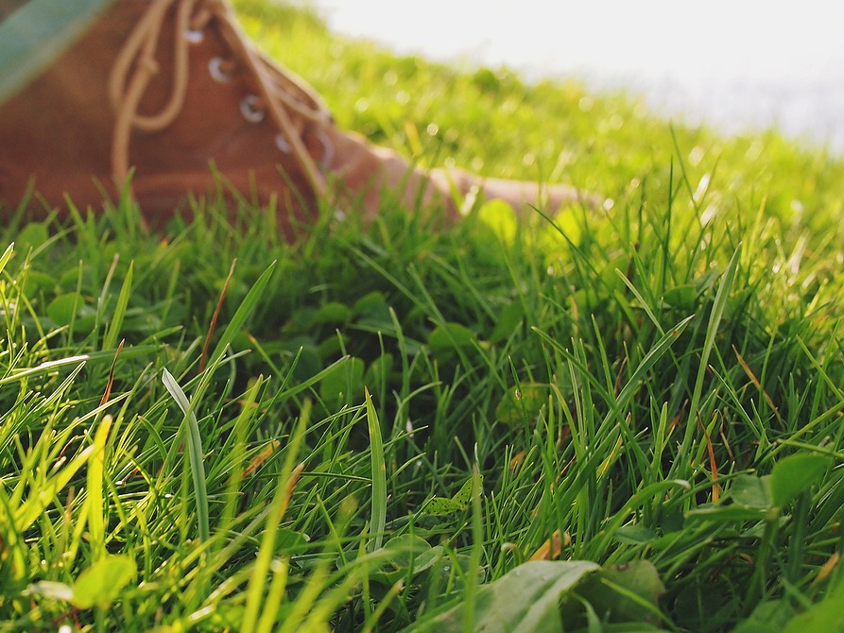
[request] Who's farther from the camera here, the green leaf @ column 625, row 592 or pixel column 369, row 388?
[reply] pixel column 369, row 388
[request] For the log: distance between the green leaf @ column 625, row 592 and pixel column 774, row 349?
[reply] 128 mm
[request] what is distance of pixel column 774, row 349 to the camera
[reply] 370 mm
